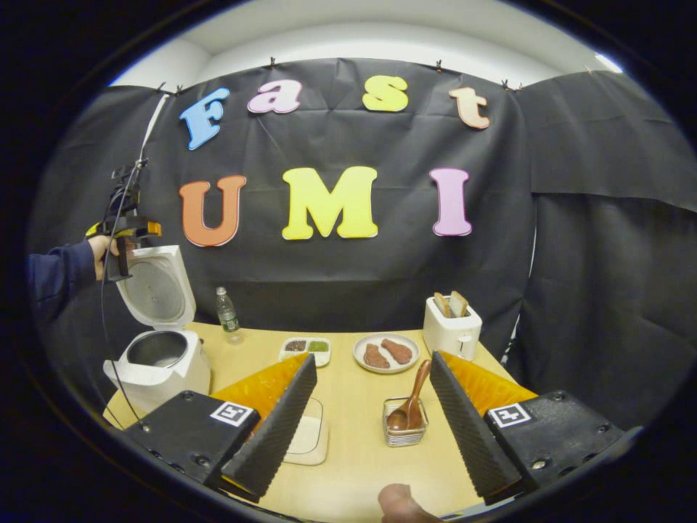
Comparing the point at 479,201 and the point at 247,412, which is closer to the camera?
the point at 247,412

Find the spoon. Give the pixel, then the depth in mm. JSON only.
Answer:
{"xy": [413, 397], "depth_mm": 350}

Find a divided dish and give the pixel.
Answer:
[305,349]

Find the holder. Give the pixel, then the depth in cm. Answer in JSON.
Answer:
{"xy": [405, 436], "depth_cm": 28.9}

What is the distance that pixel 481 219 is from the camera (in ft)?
2.83

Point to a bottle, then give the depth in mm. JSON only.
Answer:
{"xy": [225, 311], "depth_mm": 683}

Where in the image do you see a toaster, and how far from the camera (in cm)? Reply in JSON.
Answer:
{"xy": [451, 327], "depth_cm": 54.1}

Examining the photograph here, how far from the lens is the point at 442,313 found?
620mm

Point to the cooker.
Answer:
[157, 356]

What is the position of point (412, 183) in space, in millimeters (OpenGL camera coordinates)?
(251, 357, -864)

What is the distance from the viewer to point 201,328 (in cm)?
78.8

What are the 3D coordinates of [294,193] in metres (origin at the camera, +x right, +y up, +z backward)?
(-0.215, 0.298, -0.860)

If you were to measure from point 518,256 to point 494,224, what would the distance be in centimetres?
22.3

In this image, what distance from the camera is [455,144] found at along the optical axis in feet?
2.73

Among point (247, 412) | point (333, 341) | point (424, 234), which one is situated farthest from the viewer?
point (424, 234)

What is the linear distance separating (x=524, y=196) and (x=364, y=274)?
2.870ft

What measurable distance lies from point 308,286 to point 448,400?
2.692ft

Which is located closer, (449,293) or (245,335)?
(245,335)

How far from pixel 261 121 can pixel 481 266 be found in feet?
3.89

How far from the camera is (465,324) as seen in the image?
0.54 meters

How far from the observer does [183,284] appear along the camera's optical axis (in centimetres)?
45.6

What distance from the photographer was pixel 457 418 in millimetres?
76

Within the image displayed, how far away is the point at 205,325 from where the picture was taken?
811mm
